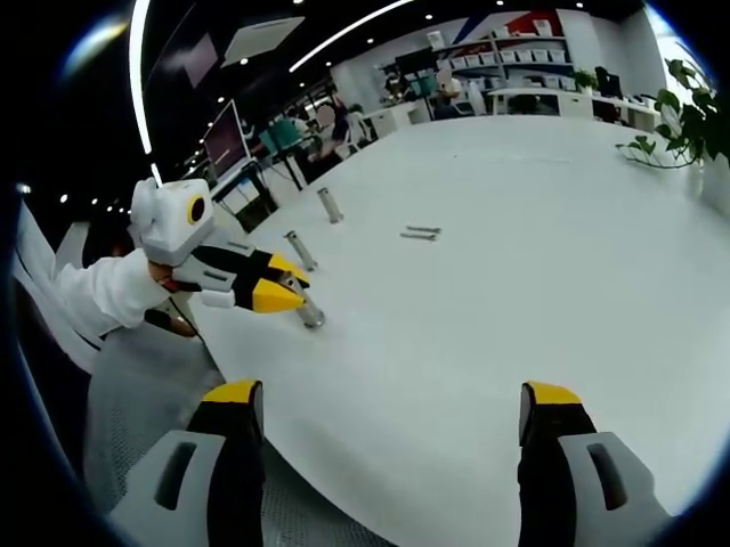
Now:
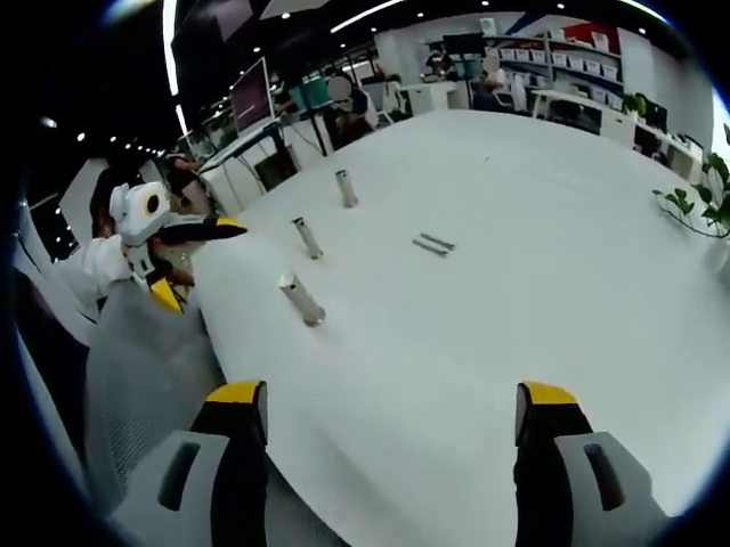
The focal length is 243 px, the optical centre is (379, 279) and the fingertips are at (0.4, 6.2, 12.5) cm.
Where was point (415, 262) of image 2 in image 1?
[406, 253]
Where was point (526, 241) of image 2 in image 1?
[506, 213]
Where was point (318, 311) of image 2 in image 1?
[318, 314]
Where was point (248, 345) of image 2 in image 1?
[249, 357]
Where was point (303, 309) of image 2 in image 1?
[303, 313]
